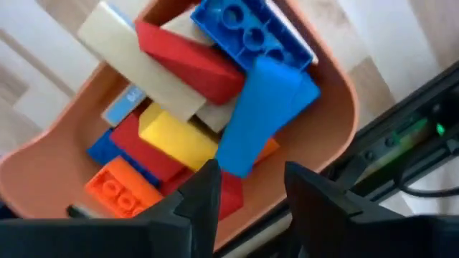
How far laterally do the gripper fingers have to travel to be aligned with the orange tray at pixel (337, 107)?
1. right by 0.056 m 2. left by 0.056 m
1
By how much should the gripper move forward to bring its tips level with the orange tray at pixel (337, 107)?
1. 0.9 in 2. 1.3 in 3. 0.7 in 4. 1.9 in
4
